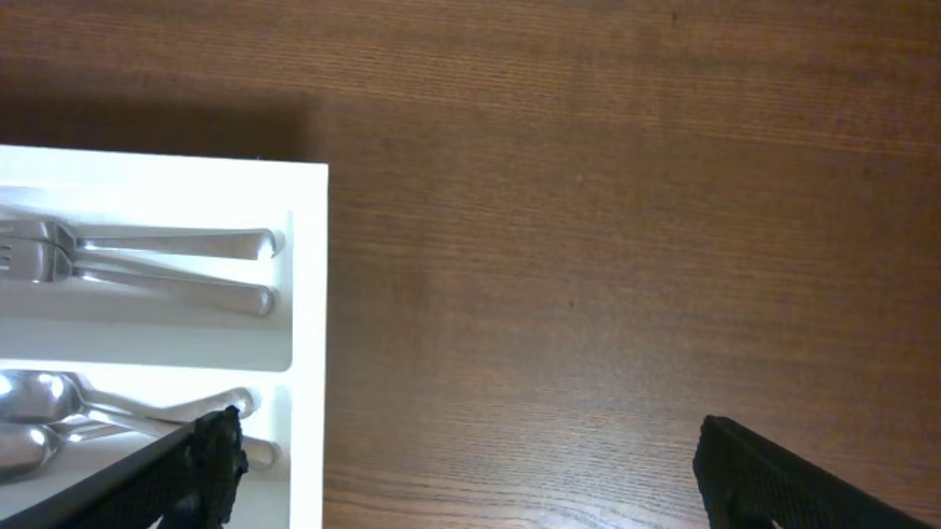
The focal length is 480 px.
fingertip distance (the spoon at x=40, y=397) - 0.34 meters
the fork at x=34, y=262 left-right relation to gripper - left
gripper approach offset of the fork at x=34, y=262 - 0.20 meters
